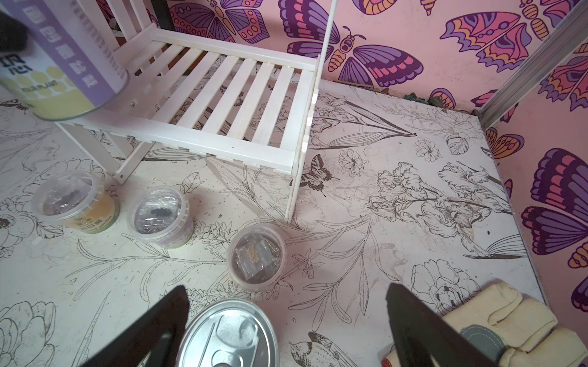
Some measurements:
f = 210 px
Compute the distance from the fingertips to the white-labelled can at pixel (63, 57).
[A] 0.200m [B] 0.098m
A
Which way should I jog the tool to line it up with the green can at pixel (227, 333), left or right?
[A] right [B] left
B
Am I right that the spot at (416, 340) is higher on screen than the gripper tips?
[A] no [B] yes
A
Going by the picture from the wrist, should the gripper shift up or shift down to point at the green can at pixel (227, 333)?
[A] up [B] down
B
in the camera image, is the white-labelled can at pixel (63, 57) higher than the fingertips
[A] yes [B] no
A
